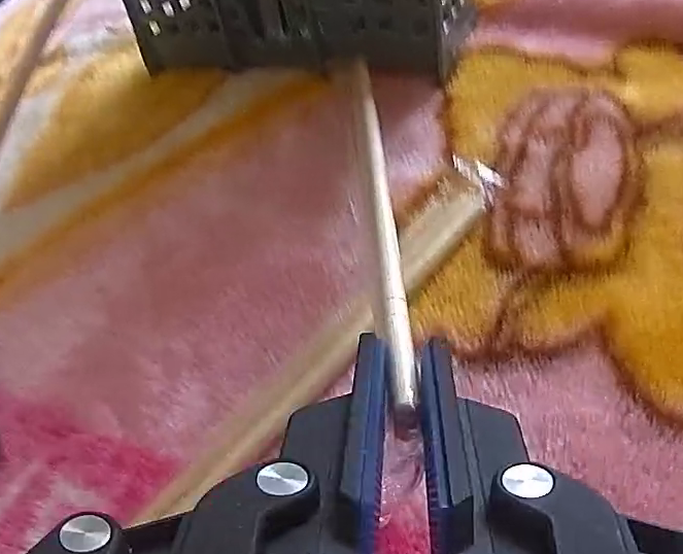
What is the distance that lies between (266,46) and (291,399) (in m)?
0.184

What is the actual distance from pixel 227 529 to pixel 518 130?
7.69 inches

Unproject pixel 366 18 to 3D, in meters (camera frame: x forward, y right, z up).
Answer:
(0.254, 0.009, 0.110)

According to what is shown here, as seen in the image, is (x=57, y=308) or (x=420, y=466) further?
(x=57, y=308)

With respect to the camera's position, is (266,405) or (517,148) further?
(517,148)

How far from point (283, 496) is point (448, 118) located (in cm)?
19.3

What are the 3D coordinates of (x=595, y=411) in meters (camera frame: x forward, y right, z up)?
(0.152, 0.065, -0.036)

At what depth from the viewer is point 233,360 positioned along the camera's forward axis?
0.190 metres

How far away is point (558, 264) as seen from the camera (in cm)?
18.5

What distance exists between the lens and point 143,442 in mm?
178

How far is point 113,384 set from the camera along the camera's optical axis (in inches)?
7.64

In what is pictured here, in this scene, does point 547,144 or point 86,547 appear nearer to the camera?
point 86,547

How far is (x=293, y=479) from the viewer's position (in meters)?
0.082

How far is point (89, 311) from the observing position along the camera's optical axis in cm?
21.8

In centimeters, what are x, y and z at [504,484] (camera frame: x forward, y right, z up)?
(7.9, 2.1, -2.8)

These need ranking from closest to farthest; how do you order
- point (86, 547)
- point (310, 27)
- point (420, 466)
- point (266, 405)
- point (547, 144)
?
point (86, 547) < point (420, 466) < point (266, 405) < point (547, 144) < point (310, 27)

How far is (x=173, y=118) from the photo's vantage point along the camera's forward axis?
0.288 meters

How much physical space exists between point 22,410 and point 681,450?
202 mm

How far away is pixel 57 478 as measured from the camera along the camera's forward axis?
0.175 m

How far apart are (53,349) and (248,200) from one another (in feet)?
0.304

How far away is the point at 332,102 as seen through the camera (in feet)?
0.874

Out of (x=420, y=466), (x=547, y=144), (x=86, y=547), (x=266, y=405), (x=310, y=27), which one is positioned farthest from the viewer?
(x=310, y=27)

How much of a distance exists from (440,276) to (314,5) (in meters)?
0.142
